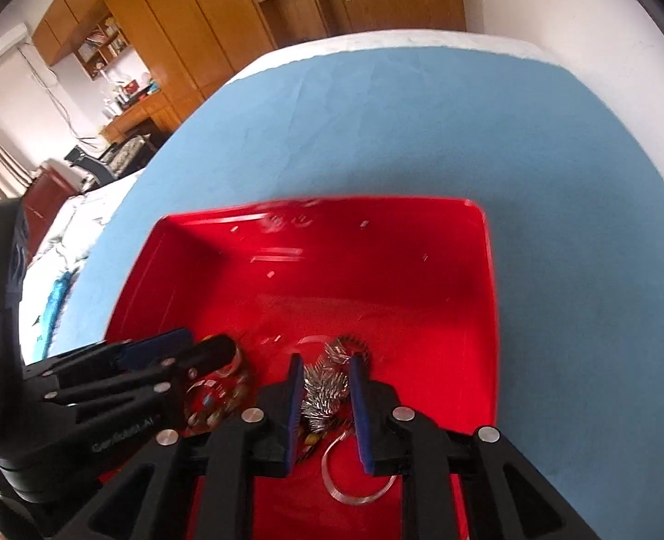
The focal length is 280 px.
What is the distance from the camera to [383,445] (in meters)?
0.064

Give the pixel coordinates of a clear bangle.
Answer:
(353,481)

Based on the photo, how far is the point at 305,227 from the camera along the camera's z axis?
0.631ft

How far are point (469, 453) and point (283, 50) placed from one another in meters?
1.086

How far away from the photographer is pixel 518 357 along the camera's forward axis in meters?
0.147

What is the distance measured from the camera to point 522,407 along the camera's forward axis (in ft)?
0.426

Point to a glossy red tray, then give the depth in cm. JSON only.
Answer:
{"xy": [463, 261], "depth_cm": 17.7}

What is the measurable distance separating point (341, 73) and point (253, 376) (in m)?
0.539

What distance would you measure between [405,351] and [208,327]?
0.525 ft

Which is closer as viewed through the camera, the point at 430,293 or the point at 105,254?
the point at 430,293

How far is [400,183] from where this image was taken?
0.252 metres

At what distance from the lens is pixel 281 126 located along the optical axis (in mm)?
376

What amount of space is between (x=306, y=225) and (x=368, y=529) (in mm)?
203

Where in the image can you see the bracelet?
[215, 399]

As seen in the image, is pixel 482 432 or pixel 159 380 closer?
pixel 482 432

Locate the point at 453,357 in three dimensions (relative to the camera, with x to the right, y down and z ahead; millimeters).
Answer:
(77, 54, 160)

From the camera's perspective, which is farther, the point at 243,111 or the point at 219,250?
the point at 243,111

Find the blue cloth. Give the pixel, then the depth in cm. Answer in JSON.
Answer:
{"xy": [417, 127], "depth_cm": 29.9}

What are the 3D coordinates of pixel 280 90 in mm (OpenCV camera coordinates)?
(-99, -359, 476)

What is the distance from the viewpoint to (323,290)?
211 millimetres

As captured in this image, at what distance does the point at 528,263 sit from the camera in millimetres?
178
